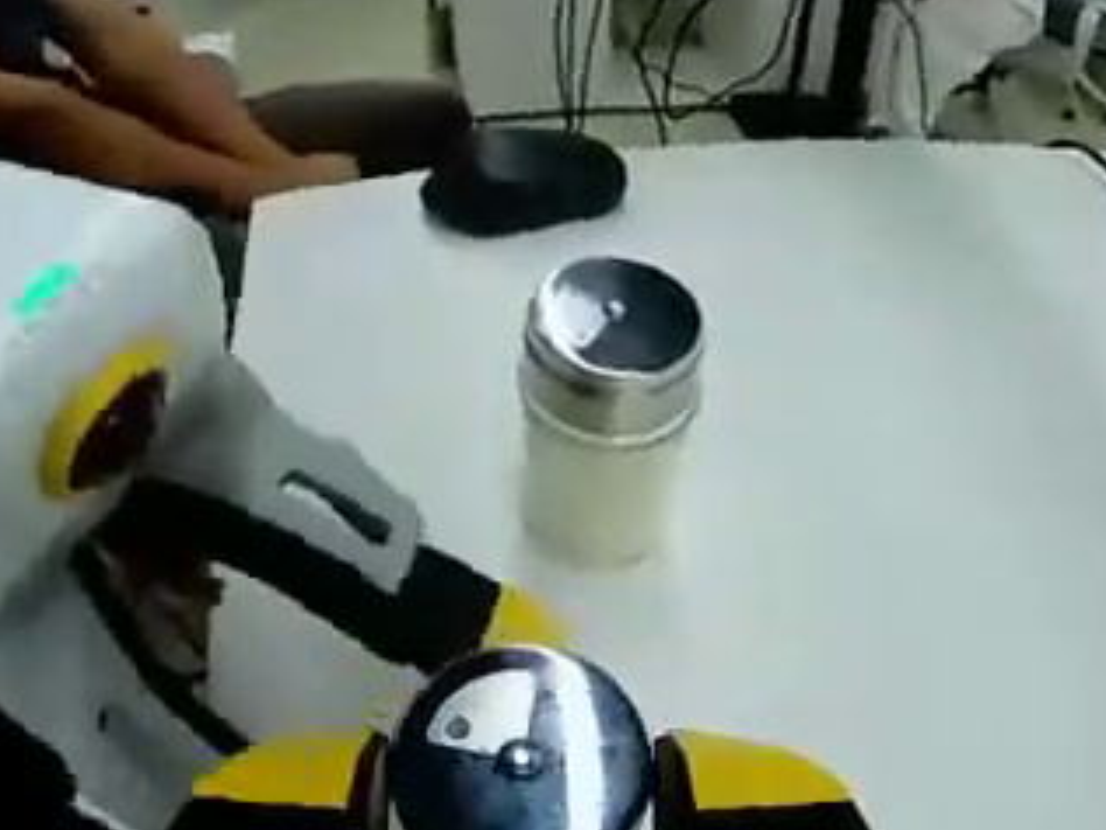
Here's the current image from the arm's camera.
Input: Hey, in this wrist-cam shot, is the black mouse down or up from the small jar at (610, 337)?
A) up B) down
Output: A)
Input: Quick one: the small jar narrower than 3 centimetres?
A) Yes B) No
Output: B)
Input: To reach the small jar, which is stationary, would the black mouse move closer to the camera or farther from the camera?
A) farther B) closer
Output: B)
